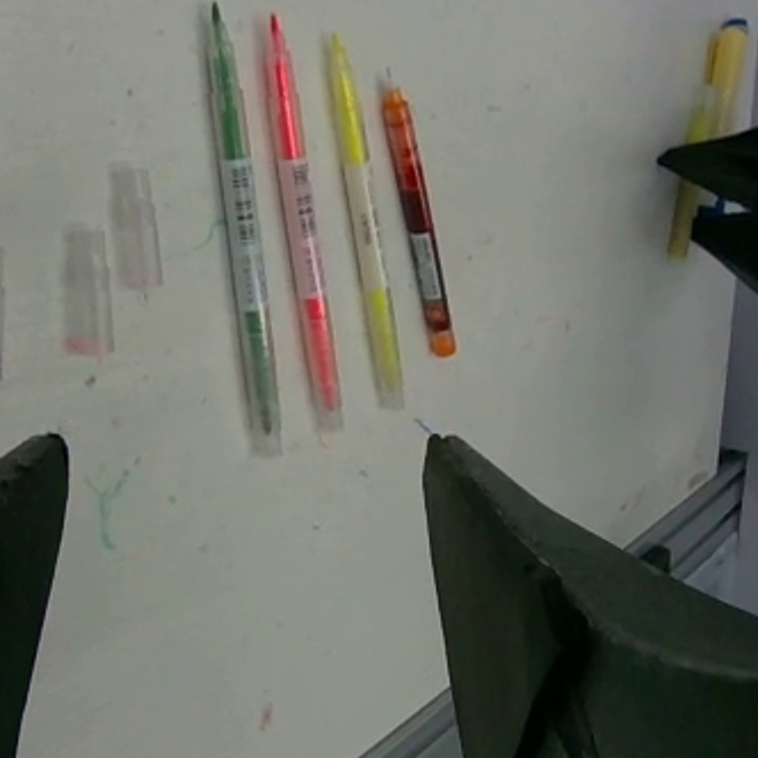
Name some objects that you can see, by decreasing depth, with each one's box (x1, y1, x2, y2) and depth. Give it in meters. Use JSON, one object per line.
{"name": "orange marker", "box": [381, 87, 457, 358], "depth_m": 0.330}
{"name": "yellow marker", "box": [329, 34, 404, 409], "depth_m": 0.317}
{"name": "green marker", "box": [208, 2, 281, 454], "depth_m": 0.280}
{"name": "clear plastic cap", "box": [110, 162, 164, 295], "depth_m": 0.248}
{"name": "clear plastic cap", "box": [64, 226, 114, 358], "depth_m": 0.242}

